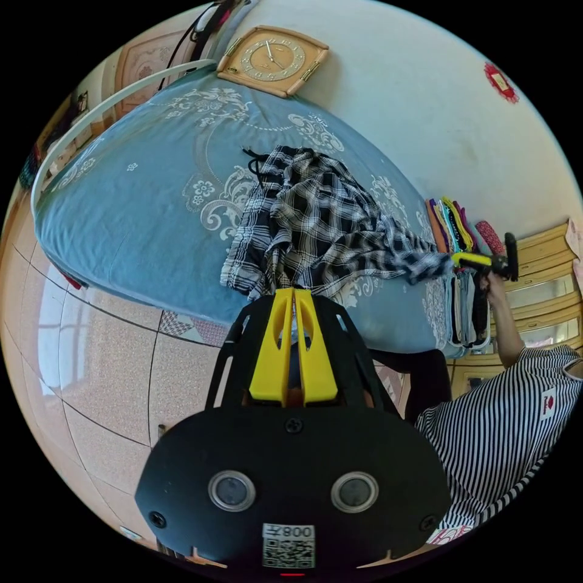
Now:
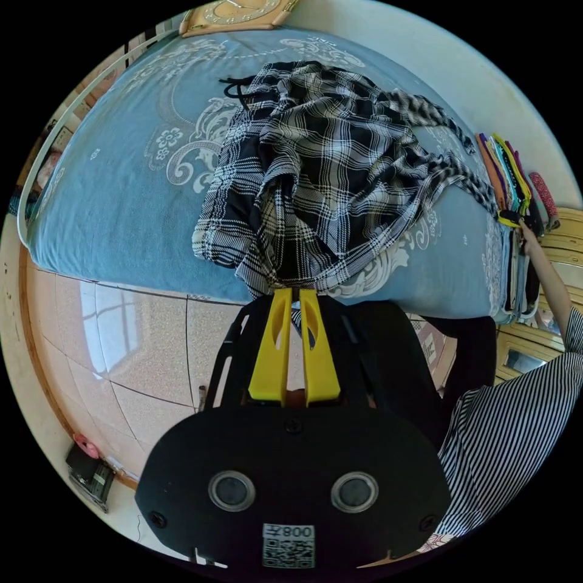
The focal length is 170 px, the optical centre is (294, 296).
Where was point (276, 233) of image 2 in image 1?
[275, 275]
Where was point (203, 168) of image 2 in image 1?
[228, 223]
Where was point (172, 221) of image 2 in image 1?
[202, 254]
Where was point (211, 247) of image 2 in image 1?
[235, 277]
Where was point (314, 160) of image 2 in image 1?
[297, 232]
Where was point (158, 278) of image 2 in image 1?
[179, 294]
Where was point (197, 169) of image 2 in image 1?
[224, 223]
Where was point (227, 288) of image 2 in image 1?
[233, 311]
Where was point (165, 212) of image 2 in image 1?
[197, 246]
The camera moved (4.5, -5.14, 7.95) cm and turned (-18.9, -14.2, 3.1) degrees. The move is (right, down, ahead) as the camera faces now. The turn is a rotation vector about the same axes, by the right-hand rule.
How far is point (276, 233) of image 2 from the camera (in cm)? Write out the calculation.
Same point in image 1: (275, 275)
Lens distortion: small
Without the rotation = (275, 275) rotated by (18.9, 14.2, -3.1) degrees = (315, 213)
Shift in x = 315 − 276 = 39 px
Pixels from centre = 315 − 294 = 21 px
Depth = (focal length × move right − pixels from centre × move ahead) ÷ shift = (170 × 4.5 − 21 × 7.95) ÷ 39 = (765 − 166.95) ÷ 39 = 598.05 ÷ 39 = 15.3 cm
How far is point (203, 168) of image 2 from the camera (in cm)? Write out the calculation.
Same point in image 1: (228, 223)
Lens distortion: too large to triangulate
Depth by eye ≈ 14.4 cm
